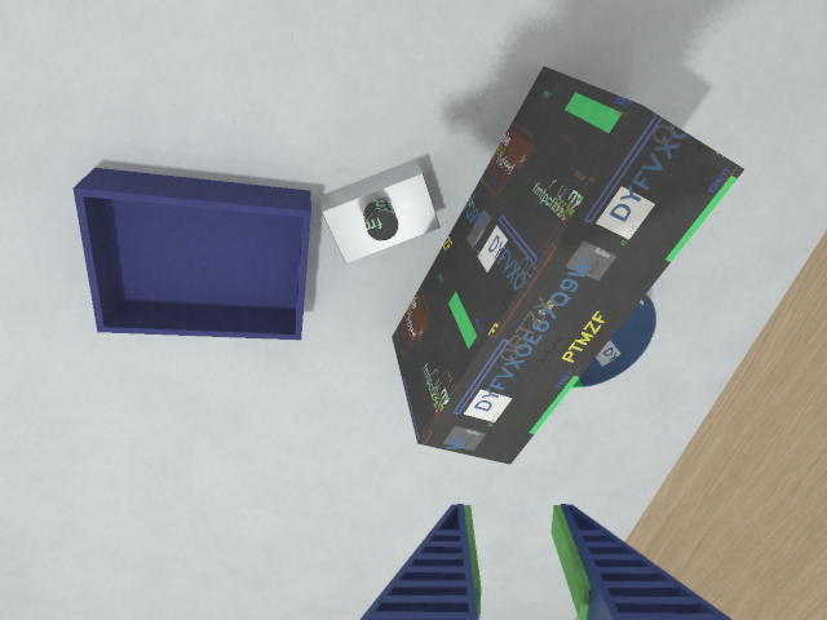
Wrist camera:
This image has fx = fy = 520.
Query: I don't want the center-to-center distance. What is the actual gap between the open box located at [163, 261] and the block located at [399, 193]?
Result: 0.3 in
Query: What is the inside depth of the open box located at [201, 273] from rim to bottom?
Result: 1.4 in
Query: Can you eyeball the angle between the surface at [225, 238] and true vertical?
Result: 90°
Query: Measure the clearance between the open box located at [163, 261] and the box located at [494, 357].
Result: 3.3 in
